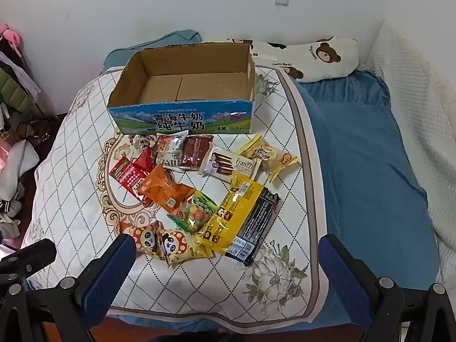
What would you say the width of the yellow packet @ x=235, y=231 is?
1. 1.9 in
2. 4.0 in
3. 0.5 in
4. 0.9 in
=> 2
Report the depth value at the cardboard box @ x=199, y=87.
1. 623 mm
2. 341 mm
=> 1
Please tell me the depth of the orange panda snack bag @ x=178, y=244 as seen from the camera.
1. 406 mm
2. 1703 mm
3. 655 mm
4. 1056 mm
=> 1
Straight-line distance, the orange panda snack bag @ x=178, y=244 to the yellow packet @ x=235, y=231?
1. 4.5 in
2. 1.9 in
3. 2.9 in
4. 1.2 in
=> 1
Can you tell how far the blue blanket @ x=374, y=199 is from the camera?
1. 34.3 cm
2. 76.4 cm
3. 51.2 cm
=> 2
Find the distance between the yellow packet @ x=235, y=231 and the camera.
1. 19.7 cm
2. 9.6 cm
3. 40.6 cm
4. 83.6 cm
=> 3
